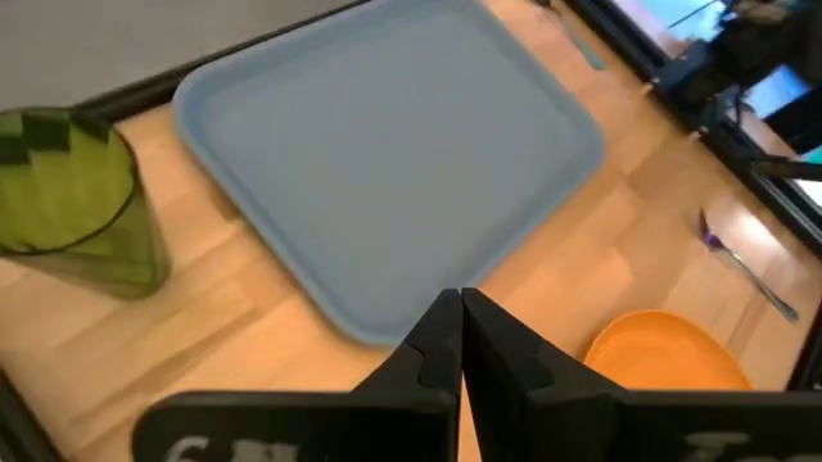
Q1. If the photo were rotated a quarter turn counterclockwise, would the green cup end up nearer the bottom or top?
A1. bottom

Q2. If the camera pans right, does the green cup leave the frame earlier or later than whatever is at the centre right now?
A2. earlier

